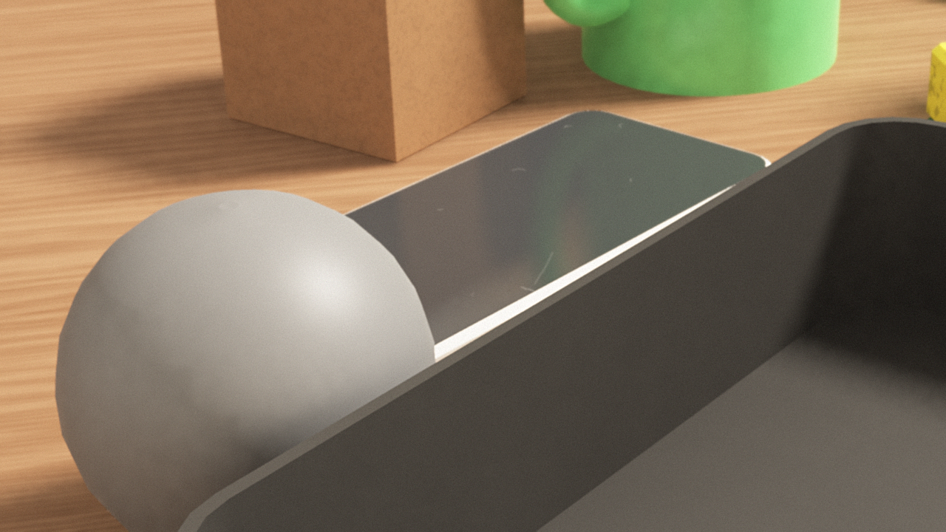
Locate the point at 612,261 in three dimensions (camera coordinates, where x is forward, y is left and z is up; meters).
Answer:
(0.301, -0.025, 0.001)

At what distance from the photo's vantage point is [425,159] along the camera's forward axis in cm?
46.9

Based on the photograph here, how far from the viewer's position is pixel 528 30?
1.861 ft

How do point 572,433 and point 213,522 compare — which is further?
point 572,433

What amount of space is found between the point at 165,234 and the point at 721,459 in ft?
0.382

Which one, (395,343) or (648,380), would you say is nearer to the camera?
(395,343)

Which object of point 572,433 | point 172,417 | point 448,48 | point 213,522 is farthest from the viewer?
point 448,48

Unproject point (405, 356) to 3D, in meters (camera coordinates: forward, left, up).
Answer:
(0.279, 0.011, -0.015)

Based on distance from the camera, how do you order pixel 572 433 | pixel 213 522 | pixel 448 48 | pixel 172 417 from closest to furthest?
pixel 213 522 → pixel 172 417 → pixel 572 433 → pixel 448 48

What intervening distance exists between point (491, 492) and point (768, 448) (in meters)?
0.065

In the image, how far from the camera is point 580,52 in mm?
545

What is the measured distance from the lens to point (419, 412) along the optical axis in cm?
26.6

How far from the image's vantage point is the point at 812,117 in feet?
1.592

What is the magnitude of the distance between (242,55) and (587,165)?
115mm

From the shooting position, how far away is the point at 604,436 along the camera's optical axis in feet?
1.023

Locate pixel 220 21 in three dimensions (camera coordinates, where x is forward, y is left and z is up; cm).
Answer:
(48.9, 7.4, 7.2)

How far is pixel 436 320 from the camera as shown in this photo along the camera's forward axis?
0.366 m

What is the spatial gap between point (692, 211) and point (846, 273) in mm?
66

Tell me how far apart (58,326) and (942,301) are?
201 millimetres

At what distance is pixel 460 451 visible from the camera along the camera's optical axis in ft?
0.912

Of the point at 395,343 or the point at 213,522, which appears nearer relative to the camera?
the point at 213,522

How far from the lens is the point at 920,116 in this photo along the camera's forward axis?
19.01 inches
